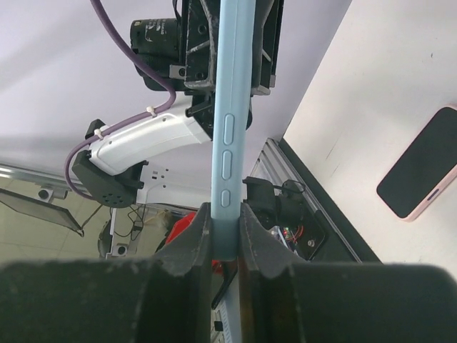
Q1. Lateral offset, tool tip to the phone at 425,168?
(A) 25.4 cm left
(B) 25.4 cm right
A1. B

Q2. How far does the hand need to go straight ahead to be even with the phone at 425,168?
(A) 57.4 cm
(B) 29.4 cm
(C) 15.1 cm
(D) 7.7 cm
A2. C

